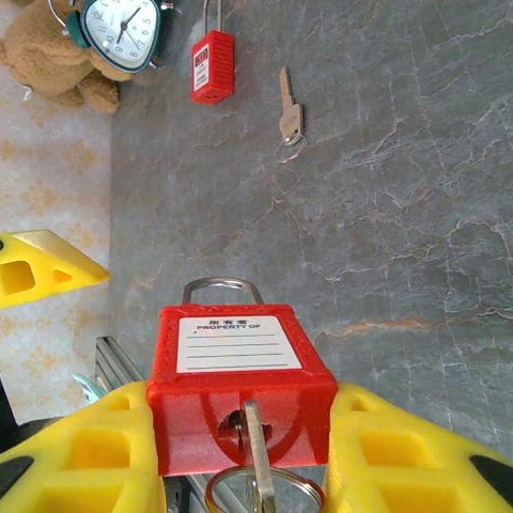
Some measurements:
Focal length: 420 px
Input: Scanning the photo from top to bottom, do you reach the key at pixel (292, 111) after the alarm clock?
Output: yes
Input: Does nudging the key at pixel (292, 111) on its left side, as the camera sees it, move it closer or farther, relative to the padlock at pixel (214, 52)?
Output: farther
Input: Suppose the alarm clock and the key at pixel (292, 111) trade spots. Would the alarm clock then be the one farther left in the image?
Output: no
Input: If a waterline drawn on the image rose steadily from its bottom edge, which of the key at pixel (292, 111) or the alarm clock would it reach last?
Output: the alarm clock
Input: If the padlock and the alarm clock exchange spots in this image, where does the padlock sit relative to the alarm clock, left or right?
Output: left
